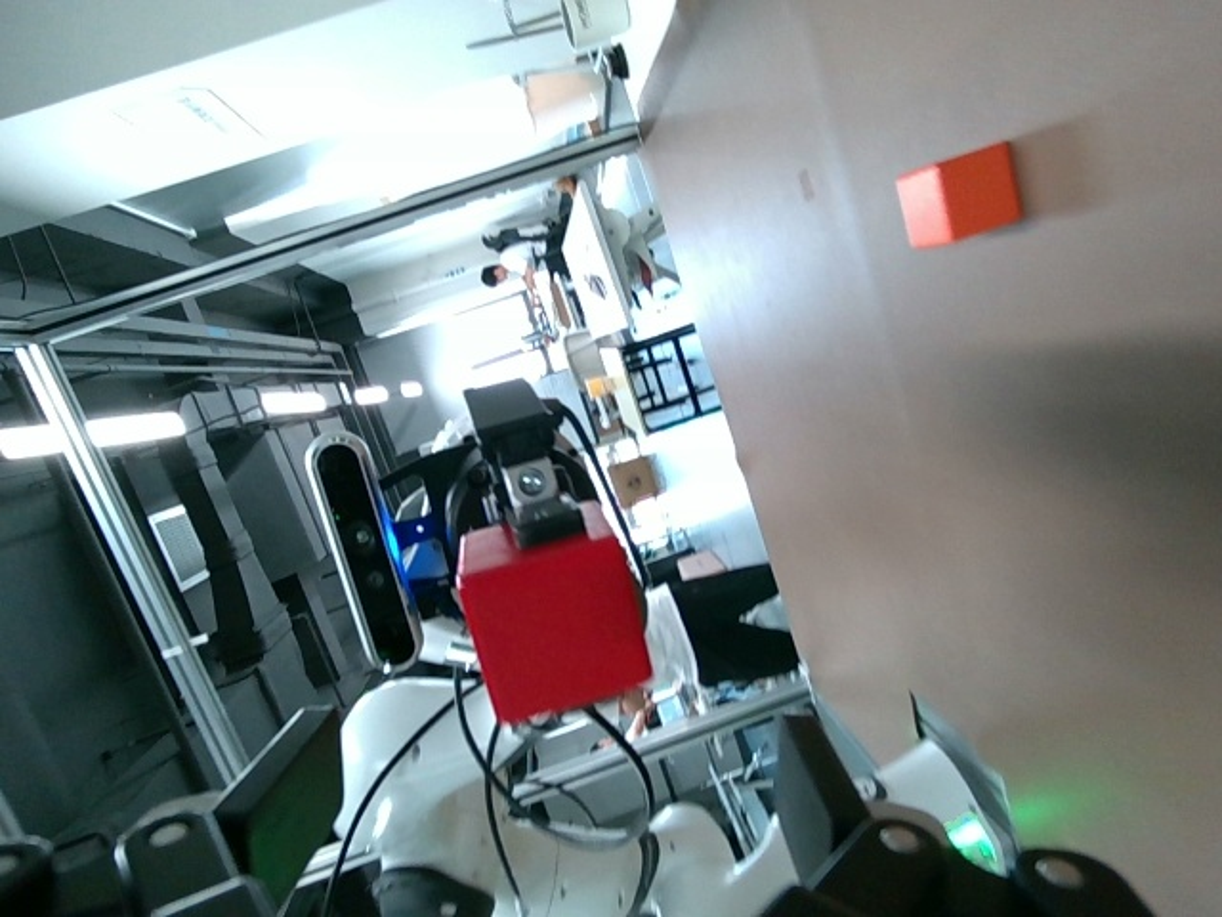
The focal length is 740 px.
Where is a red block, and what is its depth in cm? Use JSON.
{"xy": [957, 199], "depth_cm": 45.8}
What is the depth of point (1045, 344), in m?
0.483
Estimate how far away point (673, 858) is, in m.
0.695
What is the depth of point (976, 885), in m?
0.101
